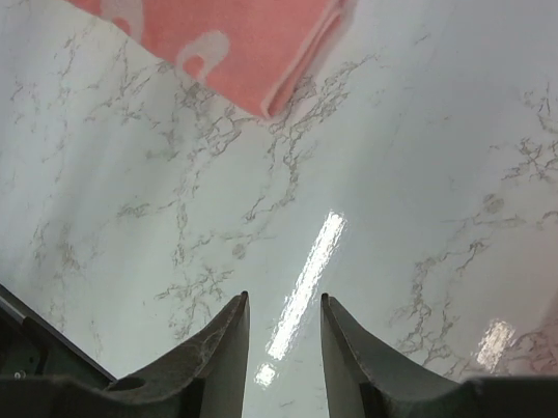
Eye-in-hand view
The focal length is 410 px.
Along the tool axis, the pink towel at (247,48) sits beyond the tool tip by 25.4 centimetres.
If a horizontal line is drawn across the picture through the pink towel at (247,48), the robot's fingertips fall below it.
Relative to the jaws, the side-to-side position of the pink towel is 2.9 centimetres to the left.
